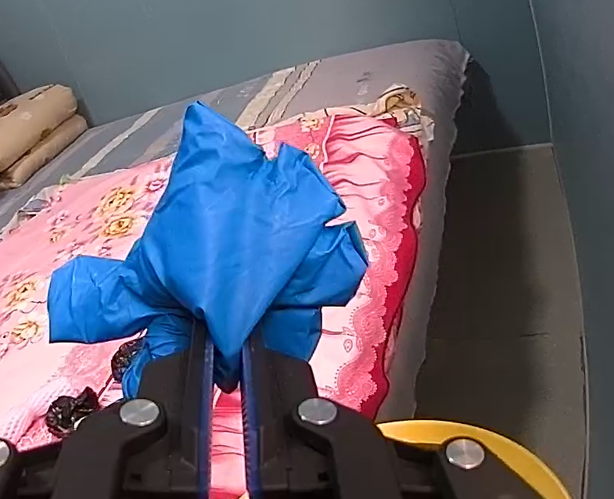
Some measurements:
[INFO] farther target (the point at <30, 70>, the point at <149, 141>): point at <30, 70>
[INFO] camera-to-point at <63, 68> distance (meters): 2.08
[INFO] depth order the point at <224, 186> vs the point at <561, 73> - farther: point at <561, 73>
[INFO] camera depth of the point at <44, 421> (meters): 0.58
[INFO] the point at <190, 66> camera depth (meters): 1.87
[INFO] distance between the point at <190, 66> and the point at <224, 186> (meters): 1.96
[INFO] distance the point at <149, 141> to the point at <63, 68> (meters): 0.98
